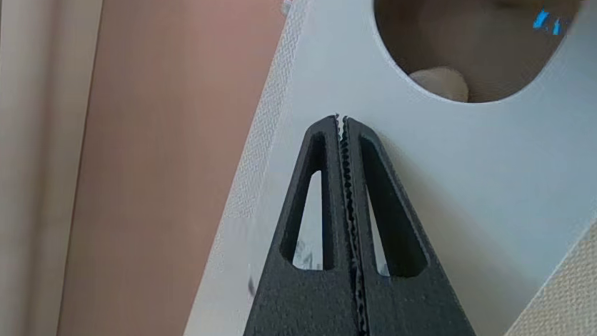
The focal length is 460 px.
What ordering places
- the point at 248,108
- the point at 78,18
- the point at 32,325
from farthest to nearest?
1. the point at 32,325
2. the point at 78,18
3. the point at 248,108

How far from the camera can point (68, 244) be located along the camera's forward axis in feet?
2.063

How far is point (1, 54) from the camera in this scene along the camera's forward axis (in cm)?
38.2

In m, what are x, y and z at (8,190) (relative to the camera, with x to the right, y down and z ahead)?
(-0.290, 0.022, 0.456)

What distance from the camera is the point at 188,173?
16.98 inches

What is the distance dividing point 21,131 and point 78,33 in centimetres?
11.4

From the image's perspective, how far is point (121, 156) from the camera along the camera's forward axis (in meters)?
0.498

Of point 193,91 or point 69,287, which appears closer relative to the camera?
point 193,91

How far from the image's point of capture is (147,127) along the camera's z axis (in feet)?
1.502

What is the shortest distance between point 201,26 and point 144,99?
0.111 m

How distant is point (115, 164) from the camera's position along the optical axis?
1.672 feet

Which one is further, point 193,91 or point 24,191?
point 24,191

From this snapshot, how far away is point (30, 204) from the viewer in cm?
50.1

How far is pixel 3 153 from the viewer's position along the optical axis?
0.431 m

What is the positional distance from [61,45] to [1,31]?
7.4 cm

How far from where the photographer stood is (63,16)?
0.430 m

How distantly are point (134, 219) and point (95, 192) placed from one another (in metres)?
0.083

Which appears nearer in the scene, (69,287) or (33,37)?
(33,37)

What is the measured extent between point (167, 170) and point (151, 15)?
14.6 centimetres

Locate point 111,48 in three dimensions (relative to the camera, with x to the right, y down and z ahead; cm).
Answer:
(-19.5, -12.4, 47.3)

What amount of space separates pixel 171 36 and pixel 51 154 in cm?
20.9

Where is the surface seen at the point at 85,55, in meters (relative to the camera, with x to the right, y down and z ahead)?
(-0.228, -0.121, 0.487)

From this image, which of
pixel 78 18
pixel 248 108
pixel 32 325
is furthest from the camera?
pixel 32 325
